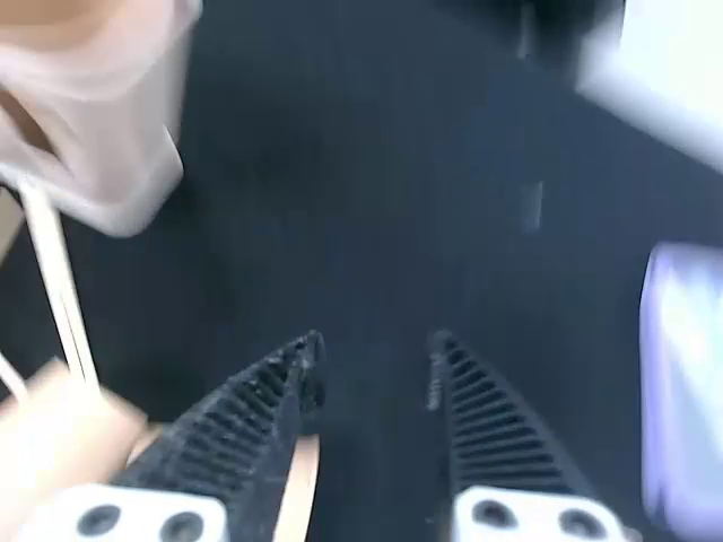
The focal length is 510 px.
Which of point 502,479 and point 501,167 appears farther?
point 501,167

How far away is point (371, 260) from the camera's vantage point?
339 millimetres

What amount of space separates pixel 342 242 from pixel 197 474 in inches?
10.09

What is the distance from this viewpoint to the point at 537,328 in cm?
36.3

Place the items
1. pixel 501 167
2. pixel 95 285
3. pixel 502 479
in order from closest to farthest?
pixel 502 479 → pixel 95 285 → pixel 501 167

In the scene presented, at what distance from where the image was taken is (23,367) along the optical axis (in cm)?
27.4

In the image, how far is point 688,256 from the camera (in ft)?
1.336

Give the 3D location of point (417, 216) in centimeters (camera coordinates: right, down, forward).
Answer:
(4.4, -3.3, 35.6)

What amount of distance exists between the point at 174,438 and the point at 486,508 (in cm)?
5.5

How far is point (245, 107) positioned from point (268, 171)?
0.046 m

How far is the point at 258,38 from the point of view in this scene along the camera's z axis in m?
0.354

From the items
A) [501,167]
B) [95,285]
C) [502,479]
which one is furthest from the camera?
[501,167]

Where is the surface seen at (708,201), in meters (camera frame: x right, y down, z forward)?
(0.298, -0.053, 0.433)

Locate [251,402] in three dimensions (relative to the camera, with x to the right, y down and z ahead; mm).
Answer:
(-21, 28, 104)

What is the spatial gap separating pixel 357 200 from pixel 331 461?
0.167m

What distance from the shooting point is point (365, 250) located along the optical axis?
0.340m

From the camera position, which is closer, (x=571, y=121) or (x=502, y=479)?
(x=502, y=479)

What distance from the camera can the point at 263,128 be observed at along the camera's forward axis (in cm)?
33.9

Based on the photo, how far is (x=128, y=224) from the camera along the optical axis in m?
0.303

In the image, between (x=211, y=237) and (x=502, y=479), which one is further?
(x=211, y=237)

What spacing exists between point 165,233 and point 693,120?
448 millimetres

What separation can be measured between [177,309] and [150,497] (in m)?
0.236

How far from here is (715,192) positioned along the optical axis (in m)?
0.438
